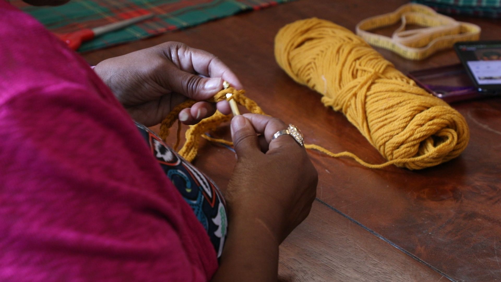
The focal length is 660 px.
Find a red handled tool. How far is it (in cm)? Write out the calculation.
Location: (97, 31)
Endpoints: (59, 38), (153, 14)
Size in the image = √((153 − 59)² + (38 − 14)²) = 97 px
Real size ≈ 13.0 cm
Distance = focal length × real size / size in the image = 660 × 13.0 / 97 = 88.5 cm
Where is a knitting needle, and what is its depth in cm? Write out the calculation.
Location: (231, 101)
Endpoints: (224, 81), (237, 115)
Size in the image = √((237 − 224)² + (115 − 81)²) = 36 px
Real size ≈ 3.2 cm
Distance = focal length × real size / size in the image = 660 × 3.2 / 36 = 58.7 cm
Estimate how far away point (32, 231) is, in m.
0.384
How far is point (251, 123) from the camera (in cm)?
58.1
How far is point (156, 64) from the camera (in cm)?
60.5
